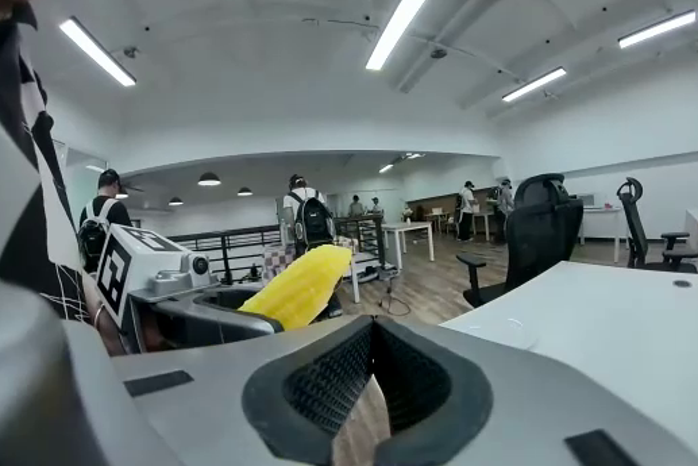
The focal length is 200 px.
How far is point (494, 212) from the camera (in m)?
4.439
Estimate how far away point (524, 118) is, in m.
3.839
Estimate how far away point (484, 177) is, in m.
5.378
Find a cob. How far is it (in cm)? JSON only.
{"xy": [293, 285], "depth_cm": 13.1}
